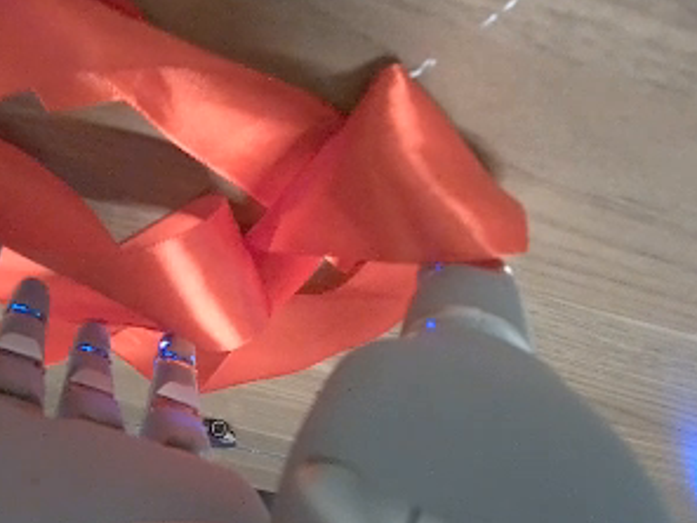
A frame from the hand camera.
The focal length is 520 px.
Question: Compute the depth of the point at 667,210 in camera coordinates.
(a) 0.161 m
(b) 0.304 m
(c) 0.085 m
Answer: a

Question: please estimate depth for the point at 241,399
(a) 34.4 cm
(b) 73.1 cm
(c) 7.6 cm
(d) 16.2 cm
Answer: a

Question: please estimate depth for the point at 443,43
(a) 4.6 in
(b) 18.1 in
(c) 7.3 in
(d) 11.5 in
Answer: a

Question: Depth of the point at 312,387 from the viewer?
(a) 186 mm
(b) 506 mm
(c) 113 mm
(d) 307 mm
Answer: d

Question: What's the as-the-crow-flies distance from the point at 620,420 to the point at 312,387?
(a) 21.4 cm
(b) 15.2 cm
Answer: b

